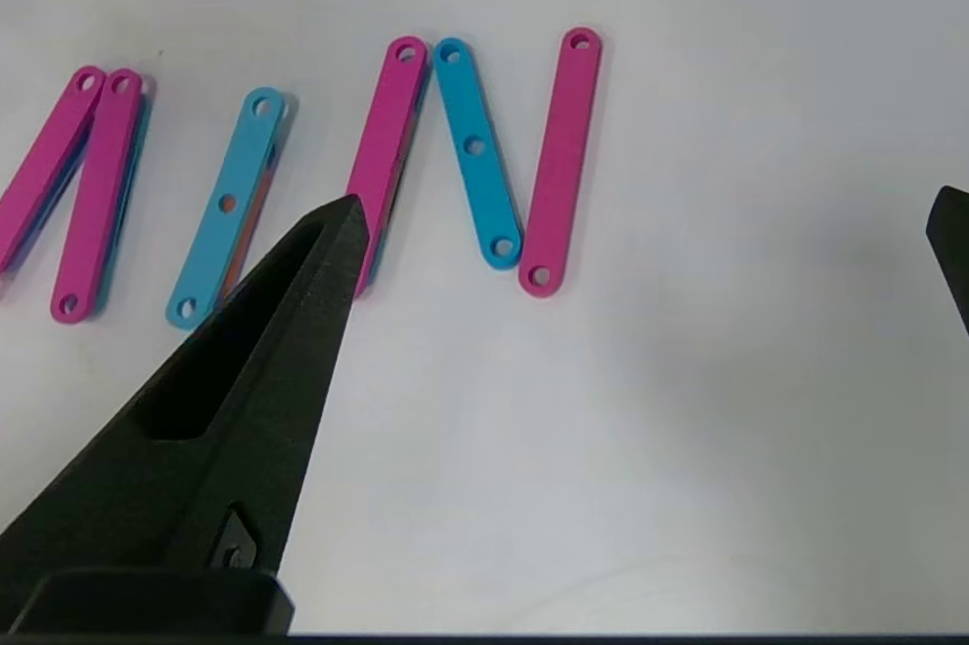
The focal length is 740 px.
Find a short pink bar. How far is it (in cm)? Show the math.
Position in the image: (115, 118)
Edges: (69, 323), (128, 70)
Apparent span = √((128 − 69)² + (323 − 70)²) = 260 px
Actual span ≈ 12.8 cm
Depth = focal length × actual span ÷ apparent span = 740 × 12.8 ÷ 260 = 36.4 cm
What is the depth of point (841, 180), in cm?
30.7
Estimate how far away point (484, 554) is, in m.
0.283
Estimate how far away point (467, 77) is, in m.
0.342
